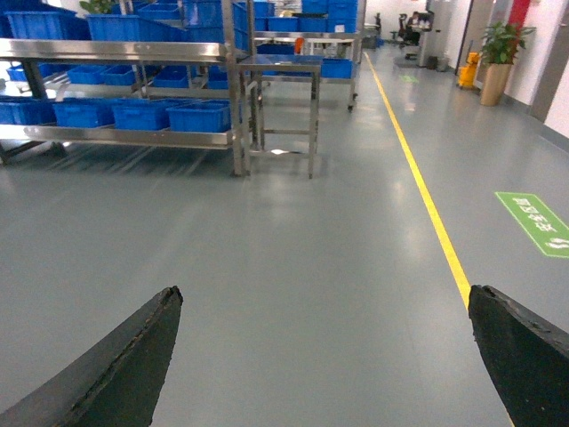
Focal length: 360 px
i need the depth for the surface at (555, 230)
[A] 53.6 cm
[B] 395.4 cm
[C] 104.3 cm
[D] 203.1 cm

D

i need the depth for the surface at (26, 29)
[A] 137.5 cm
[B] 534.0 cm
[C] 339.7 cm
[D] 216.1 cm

D

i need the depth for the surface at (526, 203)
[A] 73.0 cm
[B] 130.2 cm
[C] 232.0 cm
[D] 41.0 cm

C

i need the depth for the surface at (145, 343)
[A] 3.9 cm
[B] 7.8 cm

B

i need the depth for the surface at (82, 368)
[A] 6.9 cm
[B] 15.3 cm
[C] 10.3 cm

A

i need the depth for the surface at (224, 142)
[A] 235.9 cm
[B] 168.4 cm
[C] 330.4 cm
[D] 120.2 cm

A

